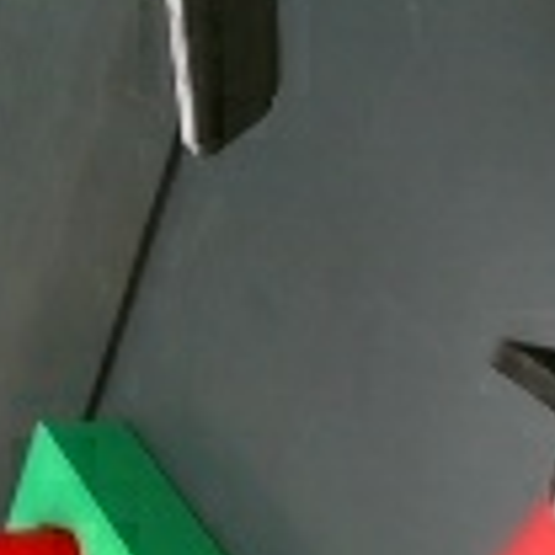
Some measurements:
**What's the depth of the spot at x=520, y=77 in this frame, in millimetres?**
Its depth is about 302 mm.

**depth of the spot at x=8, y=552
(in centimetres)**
Estimated at 34.2 cm.

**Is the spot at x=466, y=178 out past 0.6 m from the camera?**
No

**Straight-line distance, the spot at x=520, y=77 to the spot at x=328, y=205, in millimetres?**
Looks like 88 mm.

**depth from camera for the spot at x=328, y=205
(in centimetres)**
Roughly 35.3 cm.

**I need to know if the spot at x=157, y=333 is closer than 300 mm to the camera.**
No

